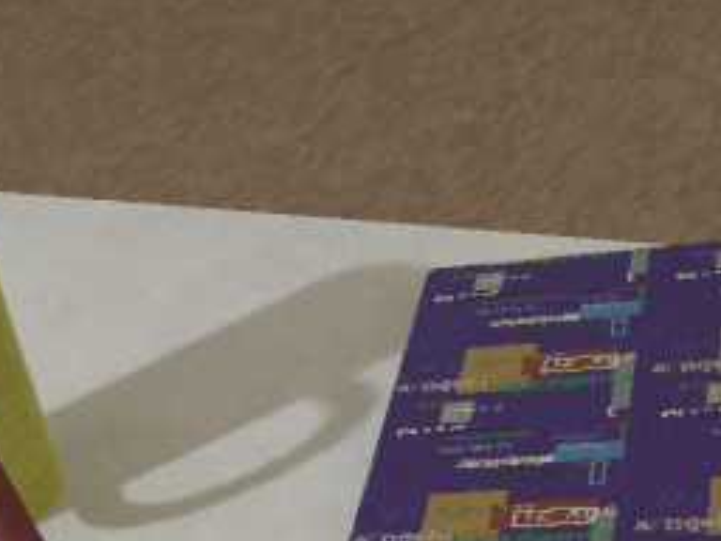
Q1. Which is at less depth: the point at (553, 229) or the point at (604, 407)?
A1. point at (604, 407)

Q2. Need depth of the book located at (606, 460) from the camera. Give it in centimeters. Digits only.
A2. 67.4

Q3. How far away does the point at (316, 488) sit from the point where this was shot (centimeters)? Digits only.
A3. 71.3

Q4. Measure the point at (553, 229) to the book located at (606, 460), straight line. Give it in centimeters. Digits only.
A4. 160.4

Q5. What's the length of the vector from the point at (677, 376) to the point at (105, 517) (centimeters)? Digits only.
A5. 20.2

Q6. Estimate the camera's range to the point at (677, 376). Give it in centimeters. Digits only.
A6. 70.9

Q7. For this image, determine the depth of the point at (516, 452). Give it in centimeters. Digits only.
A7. 68.8

